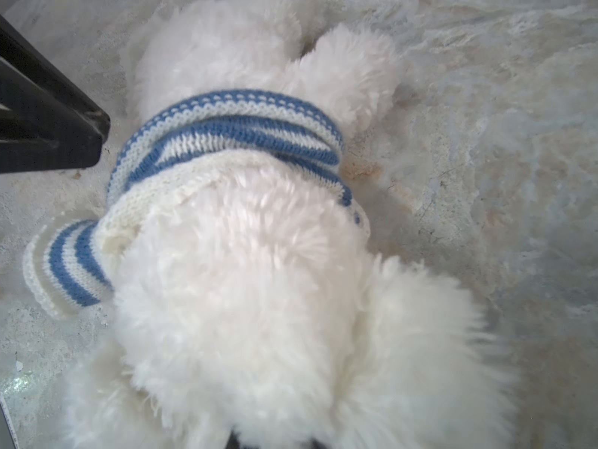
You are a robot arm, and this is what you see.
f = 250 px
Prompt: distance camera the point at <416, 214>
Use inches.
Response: 7

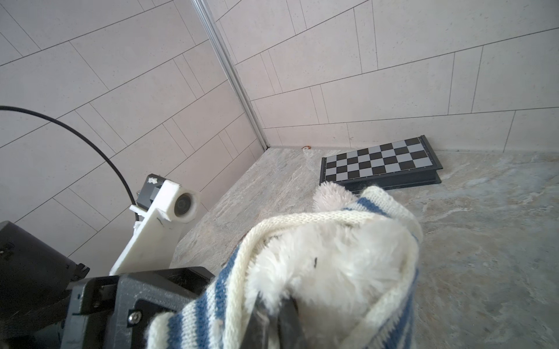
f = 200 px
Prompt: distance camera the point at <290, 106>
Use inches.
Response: 28

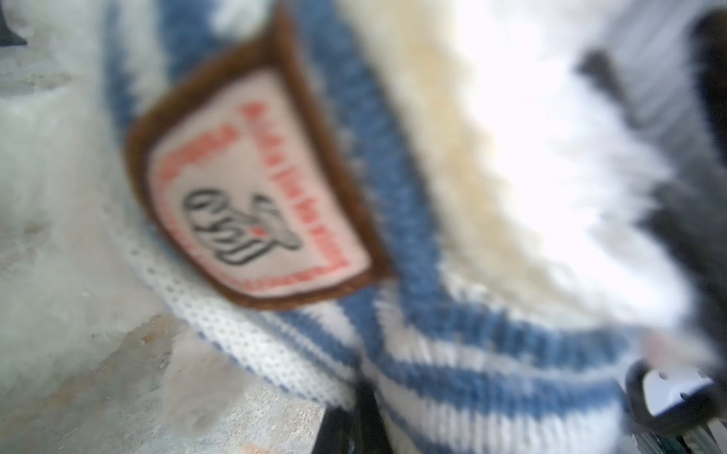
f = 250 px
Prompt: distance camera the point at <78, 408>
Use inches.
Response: 7

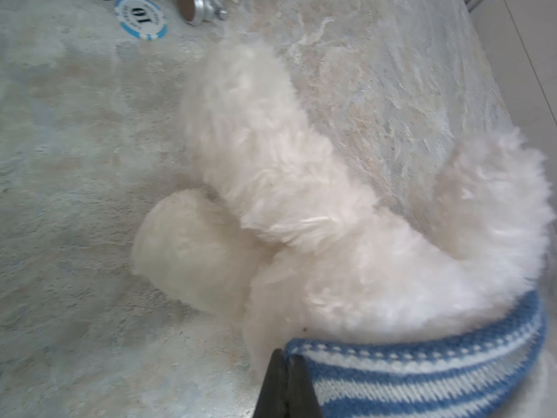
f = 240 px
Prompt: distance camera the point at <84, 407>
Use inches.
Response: 6

